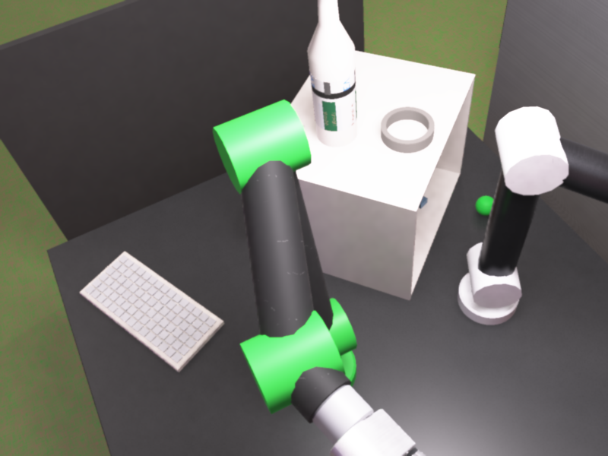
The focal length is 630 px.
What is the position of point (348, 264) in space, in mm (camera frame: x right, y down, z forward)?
(88, 72, 1257)

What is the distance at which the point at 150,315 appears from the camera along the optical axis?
1.283 meters

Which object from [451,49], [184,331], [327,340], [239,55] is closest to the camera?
[327,340]

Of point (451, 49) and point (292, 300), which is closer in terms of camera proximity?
point (292, 300)

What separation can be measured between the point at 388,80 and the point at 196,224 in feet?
1.755

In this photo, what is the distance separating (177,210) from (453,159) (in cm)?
64.1

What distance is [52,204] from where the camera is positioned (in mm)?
1788

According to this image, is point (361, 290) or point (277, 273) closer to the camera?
point (277, 273)

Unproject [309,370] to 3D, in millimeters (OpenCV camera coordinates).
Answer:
(7, 170, 756)

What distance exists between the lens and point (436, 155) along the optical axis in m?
1.111

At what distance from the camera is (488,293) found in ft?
3.744

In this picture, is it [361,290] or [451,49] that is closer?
[361,290]

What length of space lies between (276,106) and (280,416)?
59.2cm

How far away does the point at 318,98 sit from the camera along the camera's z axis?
1067 millimetres

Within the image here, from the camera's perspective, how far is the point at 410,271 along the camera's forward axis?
1.184 meters

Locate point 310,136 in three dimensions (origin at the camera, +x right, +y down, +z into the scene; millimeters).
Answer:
(12, -169, 1170)

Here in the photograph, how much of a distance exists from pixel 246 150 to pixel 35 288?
1.615m

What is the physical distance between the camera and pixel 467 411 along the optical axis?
3.670ft

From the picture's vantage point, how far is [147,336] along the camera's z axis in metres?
1.254

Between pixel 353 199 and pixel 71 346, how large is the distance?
1290mm

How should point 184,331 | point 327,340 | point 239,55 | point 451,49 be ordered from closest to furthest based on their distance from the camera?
point 327,340
point 184,331
point 239,55
point 451,49

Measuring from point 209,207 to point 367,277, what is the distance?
16.71 inches

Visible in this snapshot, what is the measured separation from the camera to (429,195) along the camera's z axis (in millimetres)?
1415
